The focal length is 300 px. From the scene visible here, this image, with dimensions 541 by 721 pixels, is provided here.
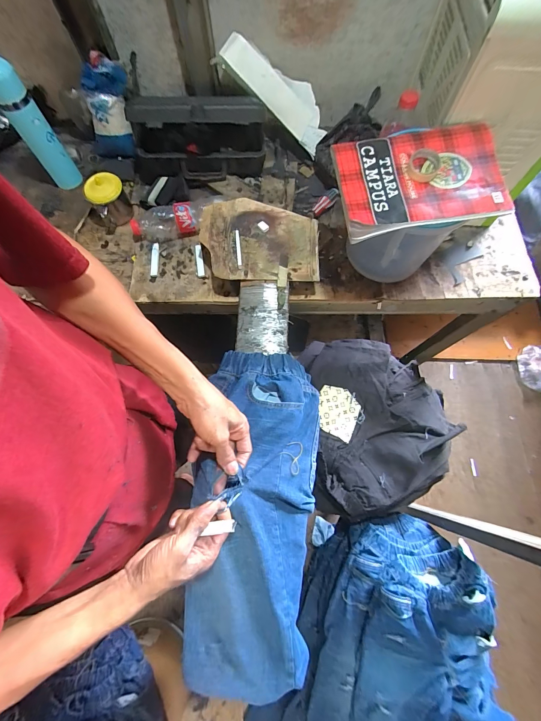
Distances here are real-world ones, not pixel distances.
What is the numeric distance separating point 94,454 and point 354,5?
40.38 inches

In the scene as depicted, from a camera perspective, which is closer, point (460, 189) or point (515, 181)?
point (460, 189)

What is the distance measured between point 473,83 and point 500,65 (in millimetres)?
34

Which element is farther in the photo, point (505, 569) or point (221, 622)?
point (505, 569)

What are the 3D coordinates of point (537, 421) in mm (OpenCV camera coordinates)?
(1321, 303, 1464)

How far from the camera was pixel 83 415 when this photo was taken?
0.862 ft

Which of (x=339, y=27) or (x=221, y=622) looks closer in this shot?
(x=221, y=622)

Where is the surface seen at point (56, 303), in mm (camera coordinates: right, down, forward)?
(-244, -65, 339)

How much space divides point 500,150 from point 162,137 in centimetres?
65.7

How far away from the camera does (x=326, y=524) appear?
1193mm

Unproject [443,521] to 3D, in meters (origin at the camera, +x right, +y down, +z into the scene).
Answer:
(0.492, 0.458, 0.840)

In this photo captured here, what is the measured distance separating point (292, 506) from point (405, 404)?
1.709 ft

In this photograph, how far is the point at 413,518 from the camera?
36.00 inches

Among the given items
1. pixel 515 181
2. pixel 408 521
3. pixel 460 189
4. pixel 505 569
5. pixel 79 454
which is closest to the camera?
pixel 79 454

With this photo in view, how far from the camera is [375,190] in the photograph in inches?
18.45

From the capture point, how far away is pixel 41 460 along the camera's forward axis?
24.0cm

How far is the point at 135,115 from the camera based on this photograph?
1.923ft

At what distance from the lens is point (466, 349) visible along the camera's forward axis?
1.55 metres

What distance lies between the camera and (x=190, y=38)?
0.67 metres

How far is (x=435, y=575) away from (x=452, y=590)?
4.8 centimetres

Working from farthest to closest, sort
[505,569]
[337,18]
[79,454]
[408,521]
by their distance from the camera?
[505,569] > [408,521] > [337,18] > [79,454]

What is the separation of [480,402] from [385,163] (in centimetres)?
139.7

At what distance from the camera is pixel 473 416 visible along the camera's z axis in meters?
1.44
